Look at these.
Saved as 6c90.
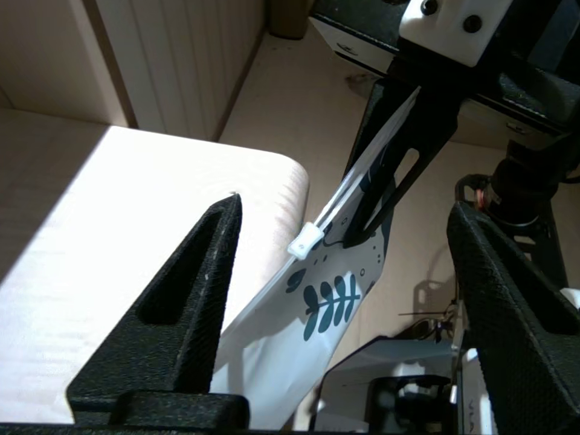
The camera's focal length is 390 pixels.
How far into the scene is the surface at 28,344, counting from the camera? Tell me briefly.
Somewhere near 28.7 cm.
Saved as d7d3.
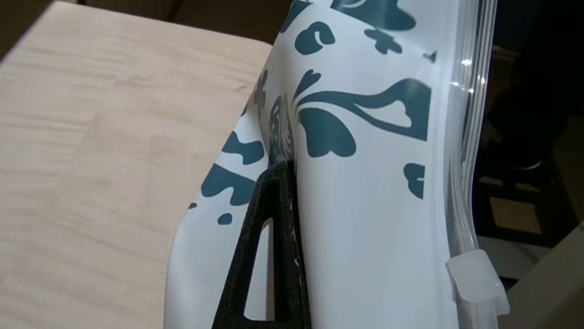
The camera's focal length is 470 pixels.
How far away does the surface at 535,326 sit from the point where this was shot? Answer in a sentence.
It's 38.7 cm away.
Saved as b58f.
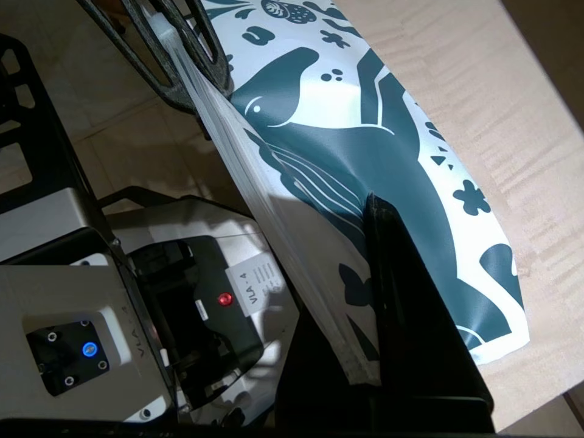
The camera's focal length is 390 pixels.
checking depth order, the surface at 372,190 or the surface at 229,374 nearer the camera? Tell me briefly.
The surface at 372,190, by the look of it.
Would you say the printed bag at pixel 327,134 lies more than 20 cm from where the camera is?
nope
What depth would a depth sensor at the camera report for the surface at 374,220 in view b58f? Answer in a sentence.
The depth is 10.0 cm.
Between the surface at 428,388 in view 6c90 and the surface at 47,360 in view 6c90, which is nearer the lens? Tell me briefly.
Should be the surface at 47,360 in view 6c90.
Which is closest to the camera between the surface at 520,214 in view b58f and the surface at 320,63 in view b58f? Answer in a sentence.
Pretty sure it's the surface at 320,63 in view b58f.
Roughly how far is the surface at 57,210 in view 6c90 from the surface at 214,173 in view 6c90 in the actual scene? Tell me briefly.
Straight line: 14.0 cm.
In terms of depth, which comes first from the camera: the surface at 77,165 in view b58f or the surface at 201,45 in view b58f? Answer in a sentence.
The closer one is the surface at 201,45 in view b58f.
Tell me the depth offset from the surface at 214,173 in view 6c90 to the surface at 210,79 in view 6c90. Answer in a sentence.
That's about 88.5 cm.
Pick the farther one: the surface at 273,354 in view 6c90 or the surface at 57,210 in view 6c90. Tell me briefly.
The surface at 57,210 in view 6c90, I'd say.
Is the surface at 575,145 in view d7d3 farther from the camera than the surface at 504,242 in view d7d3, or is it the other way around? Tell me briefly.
The surface at 575,145 in view d7d3.
